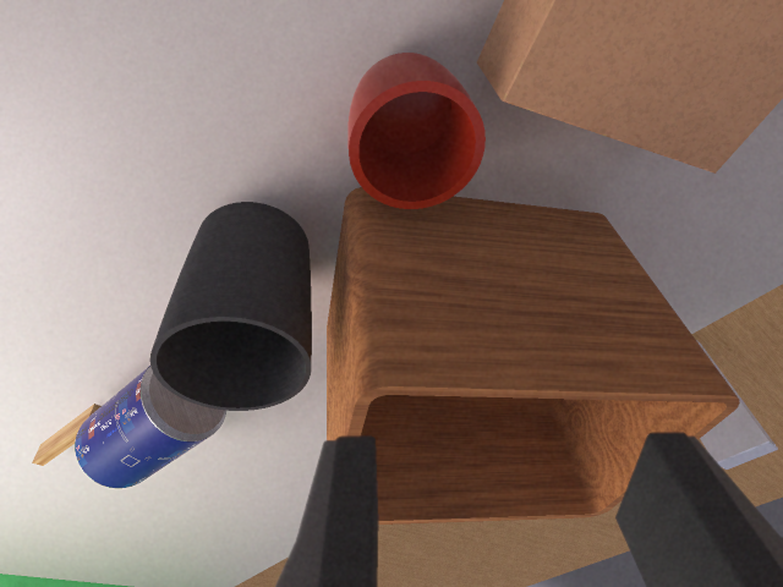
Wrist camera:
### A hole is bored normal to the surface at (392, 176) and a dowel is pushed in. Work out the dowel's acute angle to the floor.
around 3°

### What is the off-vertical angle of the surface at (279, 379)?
around 1°

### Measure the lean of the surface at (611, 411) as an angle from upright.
around 0°

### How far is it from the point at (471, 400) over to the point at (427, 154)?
around 19.7 centimetres

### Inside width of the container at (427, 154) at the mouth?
around 5.8 centimetres

